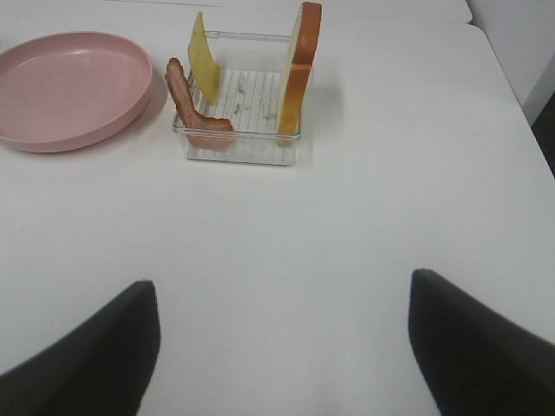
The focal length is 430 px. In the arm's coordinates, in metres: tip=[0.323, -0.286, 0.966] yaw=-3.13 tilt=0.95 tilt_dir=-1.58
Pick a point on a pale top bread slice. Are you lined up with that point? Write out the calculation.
Pale top bread slice: at (303, 43)
Going straight down, the gripper lands at: (259, 415)
Gap right in the picture: about 0.037 m
Gap up in the picture: about 0.302 m
Picture right, in the arm's axes = (cos(yaw), sin(yaw)) = (cos(-3.13), sin(-3.13)) = (-1.000, -0.012)
Picture up, in the arm's axes = (-sin(yaw), cos(yaw)) = (0.012, -1.000)
Move = gap right * picture right + gap up * picture up = 0.037 * (-1.000, -0.012) + 0.302 * (0.012, -1.000) = (-0.033, -0.302) m
Target = tip + move = (0.323, -0.286) + (-0.033, -0.302) = (0.290, -0.588) m
Distance to move = sqrt((-0.033)^2 + (-0.302)^2) = 0.304 m
Lined up (within 0.02 m)? 0.304 >= 0.02, so no
